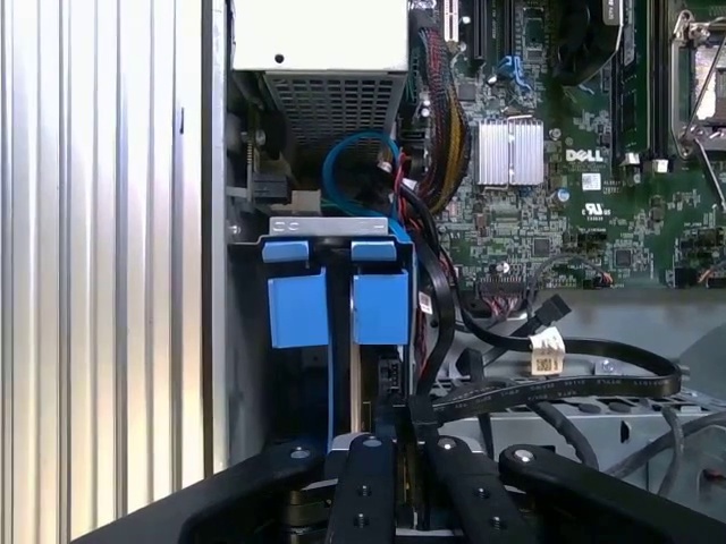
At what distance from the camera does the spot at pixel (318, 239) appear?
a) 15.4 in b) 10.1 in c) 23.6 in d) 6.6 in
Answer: d
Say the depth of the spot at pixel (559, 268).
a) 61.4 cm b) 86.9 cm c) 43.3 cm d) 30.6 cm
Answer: d
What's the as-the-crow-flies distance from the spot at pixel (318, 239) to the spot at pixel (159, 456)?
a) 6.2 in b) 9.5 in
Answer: b
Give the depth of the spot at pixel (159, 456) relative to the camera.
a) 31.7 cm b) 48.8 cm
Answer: a
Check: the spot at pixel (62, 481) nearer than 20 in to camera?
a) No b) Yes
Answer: b
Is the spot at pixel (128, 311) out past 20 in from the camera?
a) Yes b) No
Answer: b
